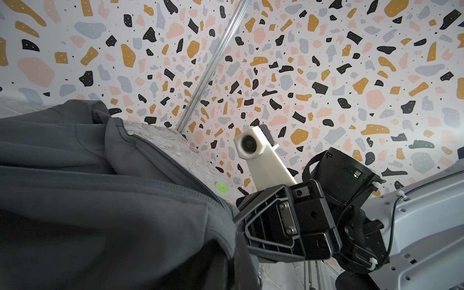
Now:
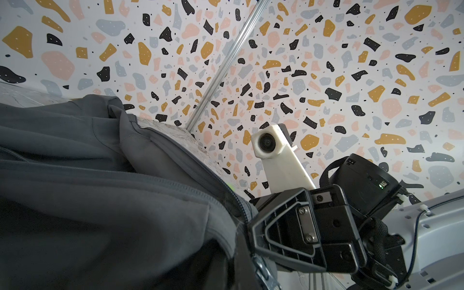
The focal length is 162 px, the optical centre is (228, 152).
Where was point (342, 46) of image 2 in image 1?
[326, 40]
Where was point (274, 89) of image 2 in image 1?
[262, 86]
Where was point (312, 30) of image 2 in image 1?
[296, 25]
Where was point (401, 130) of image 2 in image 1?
[385, 120]
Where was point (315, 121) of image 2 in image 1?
[304, 115]
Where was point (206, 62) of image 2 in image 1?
[193, 61]
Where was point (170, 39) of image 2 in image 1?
[154, 39]
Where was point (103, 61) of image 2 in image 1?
[85, 65]
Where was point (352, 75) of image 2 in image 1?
[337, 69]
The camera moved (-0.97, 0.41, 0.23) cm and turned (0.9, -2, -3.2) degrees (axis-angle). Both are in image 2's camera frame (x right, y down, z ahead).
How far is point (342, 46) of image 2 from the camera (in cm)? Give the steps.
In image 1: (326, 40)
Lens distortion: small, but non-square pixels can throw off triangulation
Depth ≈ 59.9 cm
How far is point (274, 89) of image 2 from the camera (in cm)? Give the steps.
In image 1: (262, 86)
Lens distortion: small
With the camera's turn undone = (262, 86) rotated by (-0.9, 2, 3.2) degrees = (271, 91)
Shift in x = 271 - 274 = -3 px, too small to triangulate
Depth ≈ 69.0 cm
